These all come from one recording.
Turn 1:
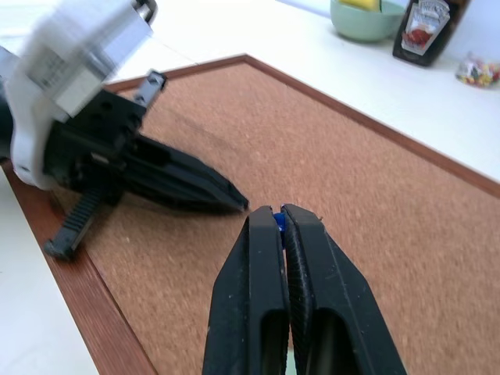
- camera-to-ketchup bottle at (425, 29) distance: 17.9in
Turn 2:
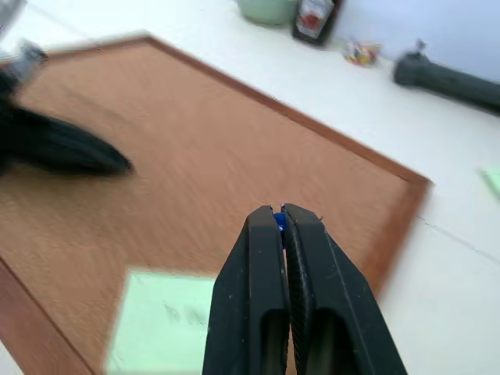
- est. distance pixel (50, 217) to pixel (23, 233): 0.6in
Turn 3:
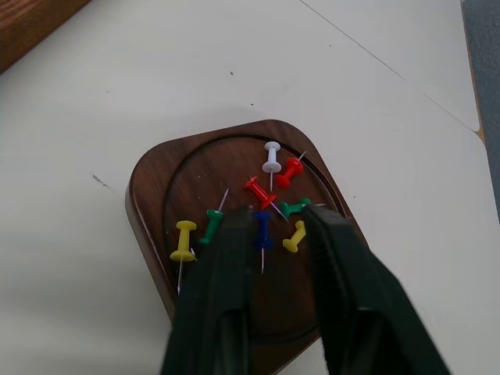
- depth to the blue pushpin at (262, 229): 5.1in
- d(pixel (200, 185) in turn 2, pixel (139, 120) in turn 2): 3.7in
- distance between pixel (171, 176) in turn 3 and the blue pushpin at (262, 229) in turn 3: 1.7in
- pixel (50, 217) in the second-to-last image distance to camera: 7.2in
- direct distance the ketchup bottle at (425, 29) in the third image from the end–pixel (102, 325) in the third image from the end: 21.6in
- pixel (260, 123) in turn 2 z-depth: 11.8in
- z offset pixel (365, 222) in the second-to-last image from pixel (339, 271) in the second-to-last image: 6.3in
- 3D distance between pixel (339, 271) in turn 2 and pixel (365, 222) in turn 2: 6.8in
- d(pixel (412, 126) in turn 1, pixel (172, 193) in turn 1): 11.1in
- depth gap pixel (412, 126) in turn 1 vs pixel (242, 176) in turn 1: 4.3in
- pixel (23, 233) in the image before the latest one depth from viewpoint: 6.8in
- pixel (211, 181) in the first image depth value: 7.1in
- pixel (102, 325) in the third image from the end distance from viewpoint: 5.4in
